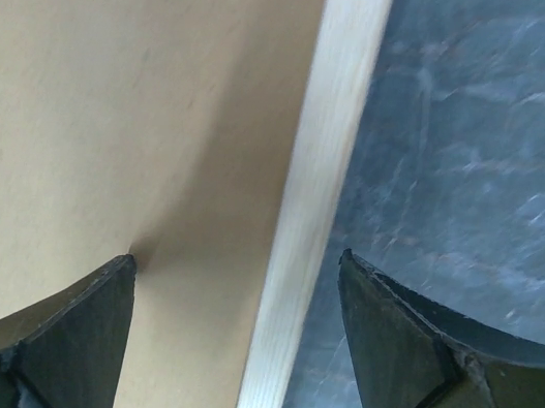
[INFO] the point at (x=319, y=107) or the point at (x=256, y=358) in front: point at (x=319, y=107)
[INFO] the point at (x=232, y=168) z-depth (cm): 14.8
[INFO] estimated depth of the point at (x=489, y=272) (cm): 16.1
